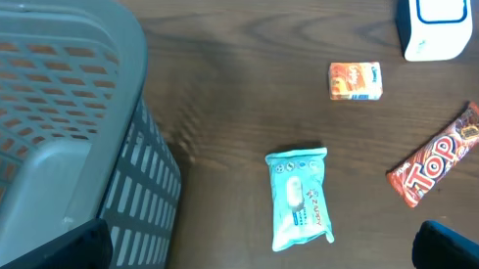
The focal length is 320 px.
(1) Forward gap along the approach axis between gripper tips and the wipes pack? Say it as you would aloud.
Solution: Nine inches
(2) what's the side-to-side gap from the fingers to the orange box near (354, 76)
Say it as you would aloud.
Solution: Six inches right
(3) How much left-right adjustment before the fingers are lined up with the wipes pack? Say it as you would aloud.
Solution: Two inches right
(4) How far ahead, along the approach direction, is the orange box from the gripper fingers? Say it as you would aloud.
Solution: Fifteen inches
